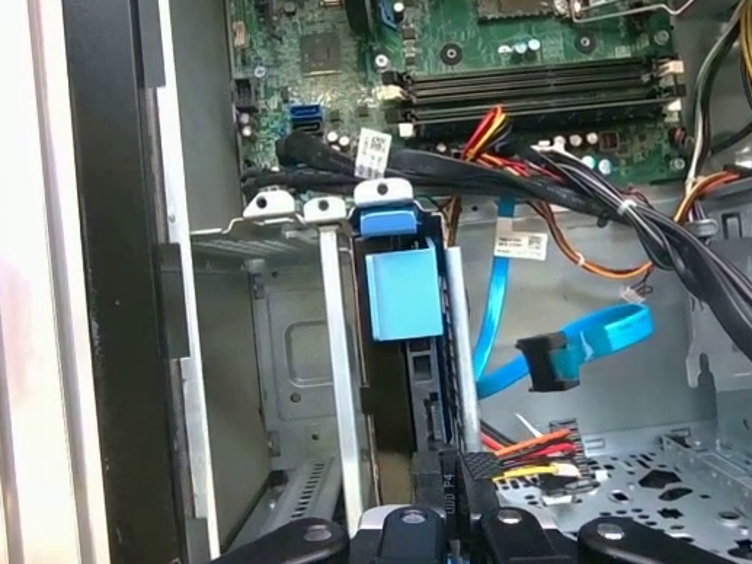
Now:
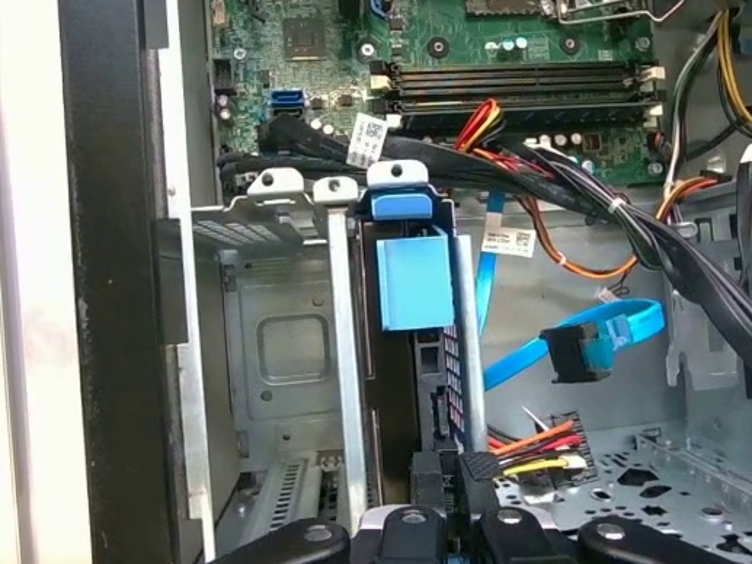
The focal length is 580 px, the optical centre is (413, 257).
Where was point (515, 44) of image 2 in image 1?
[528, 46]
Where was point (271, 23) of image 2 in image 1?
[288, 41]
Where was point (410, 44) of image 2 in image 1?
[424, 52]
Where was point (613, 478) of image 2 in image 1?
[634, 480]
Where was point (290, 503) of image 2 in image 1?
[310, 501]
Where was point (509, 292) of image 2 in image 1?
[530, 293]
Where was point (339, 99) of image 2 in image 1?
[356, 110]
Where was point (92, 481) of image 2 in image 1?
[107, 483]
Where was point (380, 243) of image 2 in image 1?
[369, 258]
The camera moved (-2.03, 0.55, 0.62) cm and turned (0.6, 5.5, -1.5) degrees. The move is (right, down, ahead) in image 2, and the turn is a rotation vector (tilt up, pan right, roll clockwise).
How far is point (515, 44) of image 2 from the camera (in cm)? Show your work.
Same point in image 1: (528, 46)
Lens distortion: small
With the camera's turn undone = (528, 46) rotated by (-0.6, -5.5, 1.5) degrees = (476, 58)
Parallax in x = 476 - 515 = -39 px
Pixels from centre = 476 - 413 = 63 px
Depth = (focal length * move right - pixels from centre * move ahead) / parallax = (580 * (-2.03) - 63 * 0.62) / (-39) = (-1177.4 - 39.06) / (-39) = -1216.46 / (-39) = 31.2 cm
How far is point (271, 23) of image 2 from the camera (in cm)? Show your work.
Same point in image 1: (288, 41)
Lens distortion: small
With the camera's turn undone = (288, 41) rotated by (-0.6, -5.5, 1.5) degrees = (235, 39)
Parallax in x = 235 - 271 = -36 px
Pixels from centre = 235 - 413 = -178 px
Depth = (focal length * move right - pixels from centre * move ahead) / parallax = (580 * (-2.03) - (-178) * 0.62) / (-36) = (-1177.4 - (-110.36)) / (-36) = -1067.04 / (-36) = 29.6 cm
